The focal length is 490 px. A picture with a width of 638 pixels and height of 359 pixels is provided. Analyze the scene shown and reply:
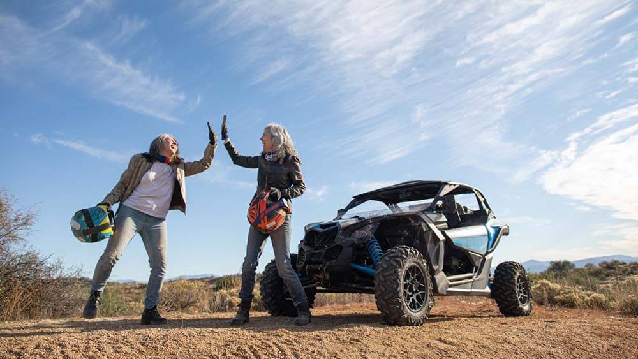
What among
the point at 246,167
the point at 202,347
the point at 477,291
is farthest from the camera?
the point at 477,291

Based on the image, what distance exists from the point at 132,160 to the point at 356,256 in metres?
3.19

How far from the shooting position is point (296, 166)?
6016 millimetres

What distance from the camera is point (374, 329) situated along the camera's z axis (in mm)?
5168

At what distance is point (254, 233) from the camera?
593cm

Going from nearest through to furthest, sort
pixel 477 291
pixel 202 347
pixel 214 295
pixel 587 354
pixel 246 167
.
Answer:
pixel 202 347
pixel 587 354
pixel 246 167
pixel 477 291
pixel 214 295

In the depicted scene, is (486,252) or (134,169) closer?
(134,169)

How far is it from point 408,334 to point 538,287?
923 cm

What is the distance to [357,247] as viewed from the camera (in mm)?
6703

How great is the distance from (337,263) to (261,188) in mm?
1358

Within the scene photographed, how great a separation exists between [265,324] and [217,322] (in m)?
0.79

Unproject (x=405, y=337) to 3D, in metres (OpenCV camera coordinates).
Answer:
(0.89, 1.62, 5.04)

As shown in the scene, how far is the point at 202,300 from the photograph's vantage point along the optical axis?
1129 cm

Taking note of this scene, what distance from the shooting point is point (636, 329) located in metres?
6.83

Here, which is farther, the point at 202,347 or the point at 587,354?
the point at 587,354

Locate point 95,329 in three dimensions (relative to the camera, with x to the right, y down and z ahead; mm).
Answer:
(-2520, 1690, 5531)

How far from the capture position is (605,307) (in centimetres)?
1084

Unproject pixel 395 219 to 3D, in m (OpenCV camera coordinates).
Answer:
(1.06, 0.55, 6.82)

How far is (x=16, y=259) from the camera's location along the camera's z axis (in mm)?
9656

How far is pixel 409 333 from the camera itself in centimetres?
522

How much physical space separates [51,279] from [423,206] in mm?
7544

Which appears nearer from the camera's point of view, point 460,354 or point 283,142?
point 460,354

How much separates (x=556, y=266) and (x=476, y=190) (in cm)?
2199
